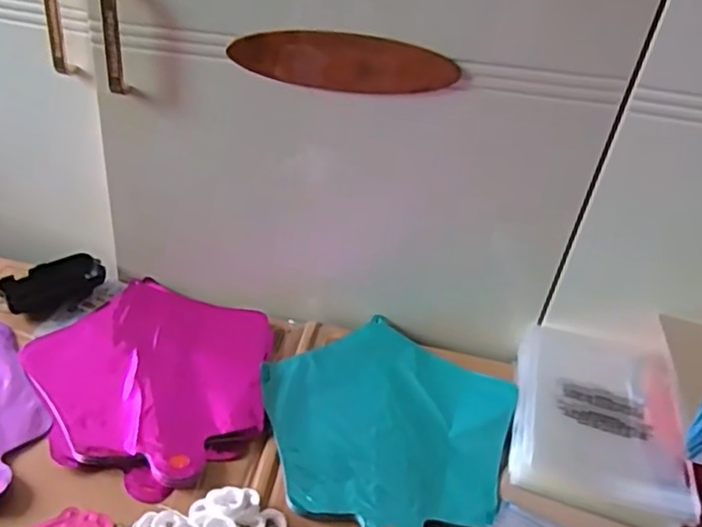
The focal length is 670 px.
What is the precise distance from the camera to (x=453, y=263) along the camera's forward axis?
752 millimetres

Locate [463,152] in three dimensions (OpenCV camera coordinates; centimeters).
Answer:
(11.7, -11.8, 73.9)

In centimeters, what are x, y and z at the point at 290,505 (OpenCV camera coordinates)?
(-4.9, 19.3, 53.0)

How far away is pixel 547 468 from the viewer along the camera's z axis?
0.580 m

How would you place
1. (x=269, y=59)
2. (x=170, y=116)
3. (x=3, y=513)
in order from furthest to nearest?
(x=170, y=116) > (x=269, y=59) > (x=3, y=513)

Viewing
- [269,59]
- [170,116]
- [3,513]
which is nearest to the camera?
[3,513]

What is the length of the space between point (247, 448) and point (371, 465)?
0.108 m

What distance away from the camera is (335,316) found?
74.3 cm

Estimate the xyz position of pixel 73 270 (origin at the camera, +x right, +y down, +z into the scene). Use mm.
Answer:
(-314, 7, 727)

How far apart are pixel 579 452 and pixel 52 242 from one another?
2.874 ft

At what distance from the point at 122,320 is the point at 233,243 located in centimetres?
14.6

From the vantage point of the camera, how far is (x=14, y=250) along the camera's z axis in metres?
1.067

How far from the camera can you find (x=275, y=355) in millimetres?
685

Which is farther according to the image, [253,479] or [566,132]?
[566,132]

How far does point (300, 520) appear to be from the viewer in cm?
51.9

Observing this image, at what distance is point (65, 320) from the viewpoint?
684 mm

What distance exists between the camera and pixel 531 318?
73.3cm

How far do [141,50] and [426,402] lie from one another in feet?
1.380

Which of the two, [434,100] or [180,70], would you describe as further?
[434,100]

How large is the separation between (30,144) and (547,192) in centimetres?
77.7

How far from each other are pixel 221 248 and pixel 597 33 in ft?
1.546

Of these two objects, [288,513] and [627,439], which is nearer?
[288,513]

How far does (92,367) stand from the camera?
0.616 m
